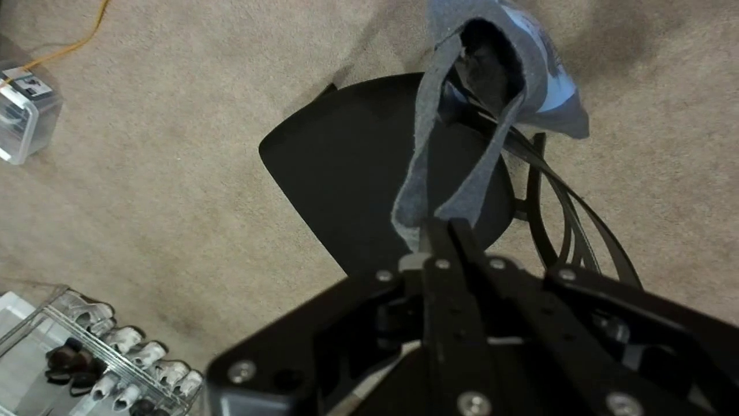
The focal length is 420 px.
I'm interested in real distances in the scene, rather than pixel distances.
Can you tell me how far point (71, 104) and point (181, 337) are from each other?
1.191 meters

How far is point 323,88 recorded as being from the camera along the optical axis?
4.102 feet

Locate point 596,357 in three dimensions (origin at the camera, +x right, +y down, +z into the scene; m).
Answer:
(0.042, 0.028, 0.080)

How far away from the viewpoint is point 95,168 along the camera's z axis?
5.394ft

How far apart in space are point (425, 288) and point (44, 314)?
268.4 cm

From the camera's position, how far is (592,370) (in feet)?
0.252

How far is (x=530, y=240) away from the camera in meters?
1.376

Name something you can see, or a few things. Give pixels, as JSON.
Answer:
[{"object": "straps", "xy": [424, 133]}]

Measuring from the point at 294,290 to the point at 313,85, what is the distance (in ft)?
2.852

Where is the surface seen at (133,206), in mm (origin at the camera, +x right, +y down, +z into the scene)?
(-960, -9, 1705)

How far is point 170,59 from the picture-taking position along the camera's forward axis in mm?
1320

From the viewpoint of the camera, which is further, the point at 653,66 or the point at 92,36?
the point at 92,36

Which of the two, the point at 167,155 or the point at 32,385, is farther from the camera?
the point at 32,385

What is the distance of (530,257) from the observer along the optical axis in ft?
4.644

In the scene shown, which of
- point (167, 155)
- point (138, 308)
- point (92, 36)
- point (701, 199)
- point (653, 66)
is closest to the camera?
point (653, 66)

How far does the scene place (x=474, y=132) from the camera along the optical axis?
0.748 m

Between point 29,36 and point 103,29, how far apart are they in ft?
0.990

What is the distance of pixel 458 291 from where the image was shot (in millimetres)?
107
